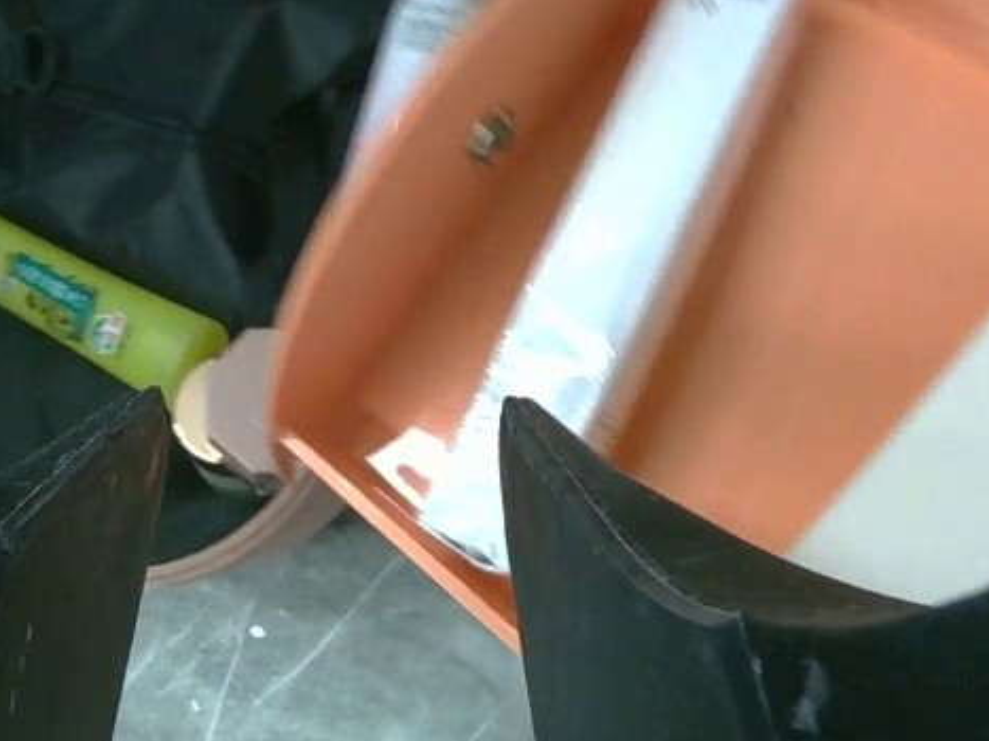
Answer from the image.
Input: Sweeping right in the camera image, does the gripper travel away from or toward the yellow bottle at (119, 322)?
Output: away from
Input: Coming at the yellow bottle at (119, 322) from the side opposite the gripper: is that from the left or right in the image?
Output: left
